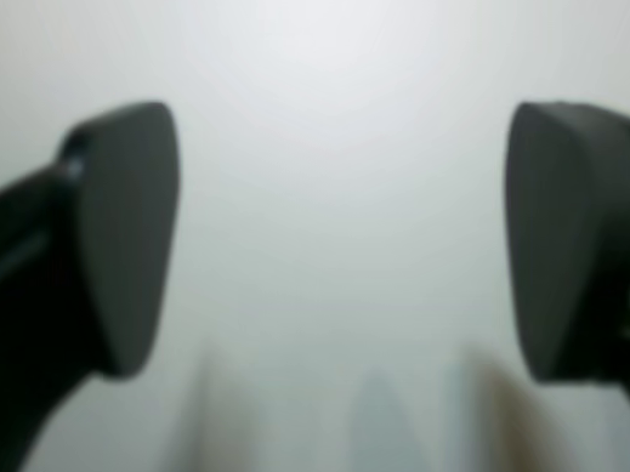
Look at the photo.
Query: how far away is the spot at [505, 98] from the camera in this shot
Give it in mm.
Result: The spot at [505, 98] lies at roughly 179 millimeters from the camera.
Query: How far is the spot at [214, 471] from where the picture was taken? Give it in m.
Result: The spot at [214, 471] has a depth from the camera of 0.171 meters.
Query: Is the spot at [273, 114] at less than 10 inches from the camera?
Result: yes
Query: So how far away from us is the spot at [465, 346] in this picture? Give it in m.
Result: In this image, the depth of the spot at [465, 346] is roughly 0.170 meters.
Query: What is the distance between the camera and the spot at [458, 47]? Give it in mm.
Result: The camera is separated from the spot at [458, 47] by 183 millimeters.
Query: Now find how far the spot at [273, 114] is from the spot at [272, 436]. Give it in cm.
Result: A straight line from the spot at [272, 436] to the spot at [273, 114] would be 8.6 centimeters long.
